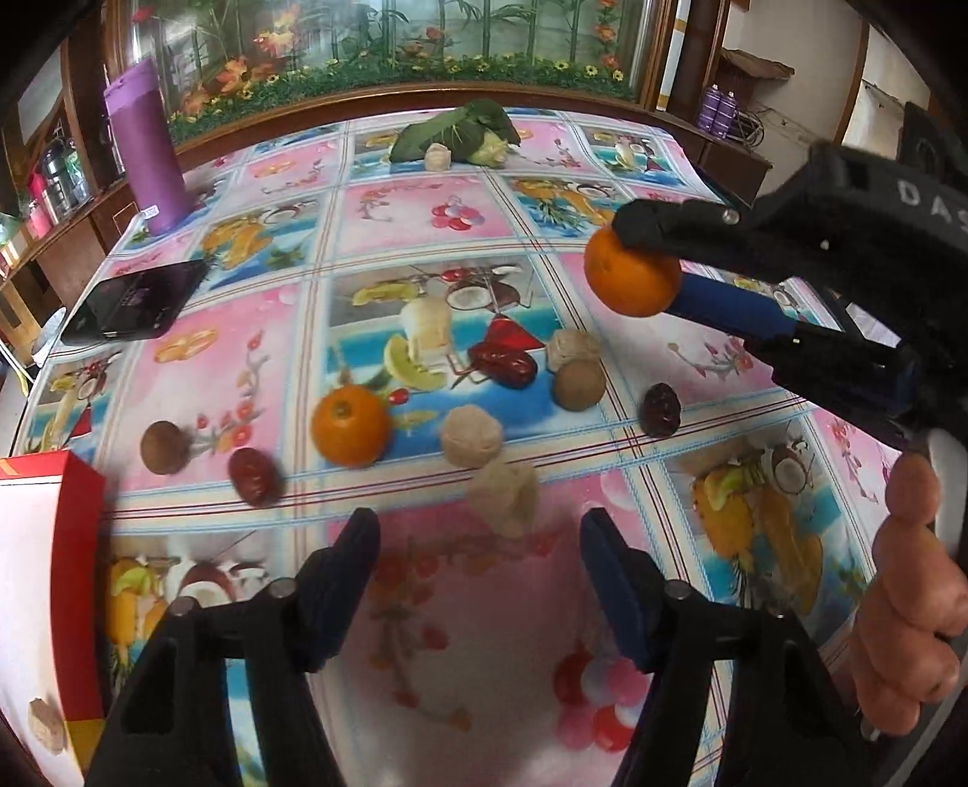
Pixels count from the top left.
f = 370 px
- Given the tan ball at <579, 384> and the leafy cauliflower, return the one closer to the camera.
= tan ball
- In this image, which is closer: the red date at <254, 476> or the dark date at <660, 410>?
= red date
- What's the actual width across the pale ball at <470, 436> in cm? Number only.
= 2.4
